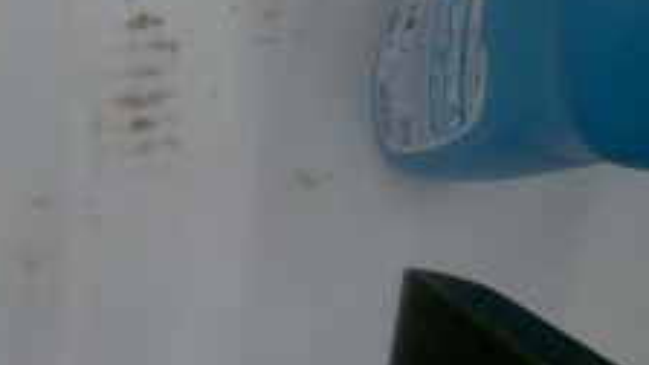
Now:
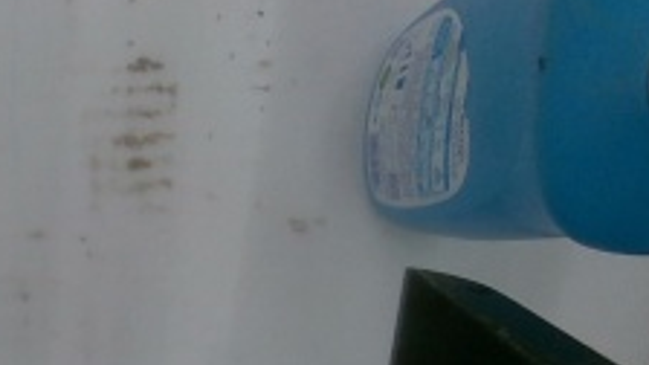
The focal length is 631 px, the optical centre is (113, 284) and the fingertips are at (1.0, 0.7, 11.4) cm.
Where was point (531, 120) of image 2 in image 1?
[555, 32]
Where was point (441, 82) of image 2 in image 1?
[454, 13]
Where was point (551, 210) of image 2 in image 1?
[580, 131]
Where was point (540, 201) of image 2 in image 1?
[567, 123]
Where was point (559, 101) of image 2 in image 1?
[585, 7]
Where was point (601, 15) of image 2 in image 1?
out of view
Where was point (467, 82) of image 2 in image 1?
[483, 8]
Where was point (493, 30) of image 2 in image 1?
out of view
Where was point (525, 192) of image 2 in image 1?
[551, 115]
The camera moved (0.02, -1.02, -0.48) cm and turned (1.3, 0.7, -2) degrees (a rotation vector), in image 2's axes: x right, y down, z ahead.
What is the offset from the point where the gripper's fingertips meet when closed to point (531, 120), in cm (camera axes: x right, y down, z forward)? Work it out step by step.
In image 1: (555, 32)
Lens distortion: small
With the camera's turn undone = (555, 32) rotated by (-1.3, -0.7, 2) degrees = (548, 66)
Disparity in y = 66 - 120 = -54 px
Pixels from centre = 66 - 284 = -218 px
Depth = (focal length × move down - pixels from centre × move ahead) / disparity = (631 × (-1.02) - (-218) × (-0.48)) / (-54) = (-643.62 - 104.64) / (-54) = -748.26 / (-54) = 13.9 cm
Right of the camera = (x - centre x) × depth / focal length = (531 - 113) × 13.9 / 631 = 9.2 cm
Down from the camera = (y - centre y) × depth / focal length = (120 - 284) × 13.9 / 631 = -3.6 cm
From the fingertips = (right, down, depth) - fingertips = (9.2, -3.6, 13.9) - (1.0, 0.7, 11.4) = (8.2, -4.3, 2.5) cm
Between the fingers? no
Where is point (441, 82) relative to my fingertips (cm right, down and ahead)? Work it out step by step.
In image 1: (454, 13)
Lens distortion: small
With the camera's turn undone = (454, 13) rotated by (-1.3, -0.7, 2) degrees = (450, 43)
Disparity in y = 43 - 82 = -39 px
Pixels from centre = 43 - 284 = -241 px
Depth = (focal length × move down - pixels from centre × move ahead) / disparity = (631 × (-1.02) - (-241) × (-0.48)) / (-39) = (-643.62 - 115.68) / (-39) = -759.3 / (-39) = 19.5 cm
Right of the camera = (x - centre x) × depth / focal length = (441 - 113) × 19.5 / 631 = 10.1 cm
Down from the camera = (y - centre y) × depth / focal length = (82 - 284) × 19.5 / 631 = -6.2 cm
From the fingertips = (right, down, depth) - fingertips = (10.1, -6.2, 19.5) - (1.0, 0.7, 11.4) = (9.1, -6.9, 8.1) cm
Between the fingers? no
